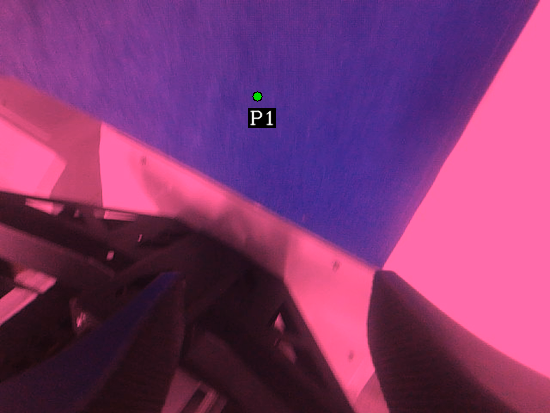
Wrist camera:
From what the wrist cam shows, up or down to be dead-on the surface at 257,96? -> Up.
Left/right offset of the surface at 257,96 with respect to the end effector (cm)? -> 0.6 cm to the left.
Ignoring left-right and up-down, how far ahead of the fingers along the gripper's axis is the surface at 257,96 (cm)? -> Around 11.1 cm.
